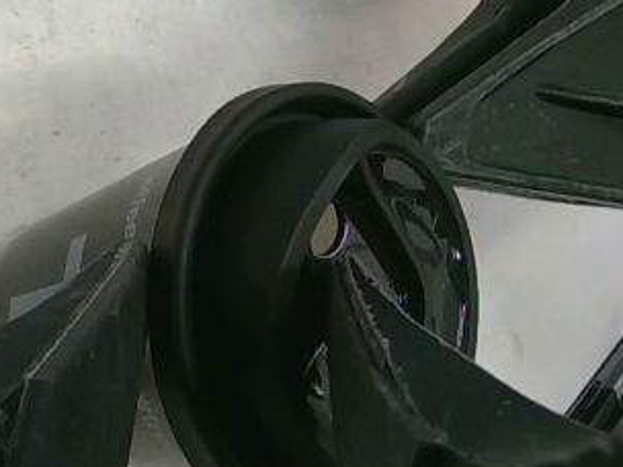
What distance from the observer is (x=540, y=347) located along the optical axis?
0.480m

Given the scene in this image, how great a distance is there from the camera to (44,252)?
0.204 meters

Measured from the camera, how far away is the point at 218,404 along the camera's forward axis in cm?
14.3

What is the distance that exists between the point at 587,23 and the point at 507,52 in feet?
0.068

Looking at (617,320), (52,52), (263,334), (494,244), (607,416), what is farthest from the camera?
(617,320)

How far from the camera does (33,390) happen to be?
0.270 ft

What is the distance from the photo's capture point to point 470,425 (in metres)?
0.075

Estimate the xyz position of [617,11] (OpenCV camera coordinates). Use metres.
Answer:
(0.075, -0.055, 0.199)

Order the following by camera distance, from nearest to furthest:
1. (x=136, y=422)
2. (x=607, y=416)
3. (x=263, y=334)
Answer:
(x=263, y=334) < (x=136, y=422) < (x=607, y=416)

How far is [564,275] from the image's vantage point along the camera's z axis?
532mm

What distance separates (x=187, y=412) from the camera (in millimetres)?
138

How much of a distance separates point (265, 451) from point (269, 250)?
3.6 centimetres

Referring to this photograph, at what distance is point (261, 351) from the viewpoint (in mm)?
138

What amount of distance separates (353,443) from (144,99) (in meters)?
0.189

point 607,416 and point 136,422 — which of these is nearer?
point 136,422

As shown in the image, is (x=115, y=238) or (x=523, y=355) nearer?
(x=115, y=238)

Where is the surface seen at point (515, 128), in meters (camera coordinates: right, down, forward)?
(0.048, -0.025, 0.192)

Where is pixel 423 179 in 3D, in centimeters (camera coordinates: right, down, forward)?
(2.3, -1.2, 17.2)

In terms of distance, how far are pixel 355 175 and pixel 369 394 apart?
0.257 feet

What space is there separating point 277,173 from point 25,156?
0.109 meters

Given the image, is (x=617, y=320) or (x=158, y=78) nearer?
(x=158, y=78)

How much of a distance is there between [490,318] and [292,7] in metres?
0.199

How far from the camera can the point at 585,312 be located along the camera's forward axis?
0.548m
